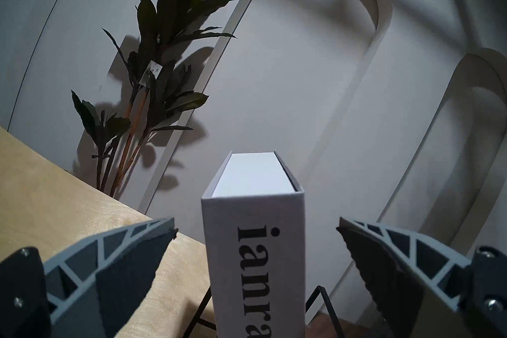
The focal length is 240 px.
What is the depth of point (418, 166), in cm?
157.1
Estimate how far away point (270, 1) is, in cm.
143.4
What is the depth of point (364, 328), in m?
1.727
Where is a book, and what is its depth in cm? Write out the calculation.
Pixel: (254, 200)
Endpoints: (210, 277), (305, 276)
Span in pixels = √((305 − 210)² + (277 − 276)²) = 95 px
Physical span ≈ 4.5 cm
Depth = focal length × physical span / span in pixels = 240 × 4.5 / 95 = 11.4 cm
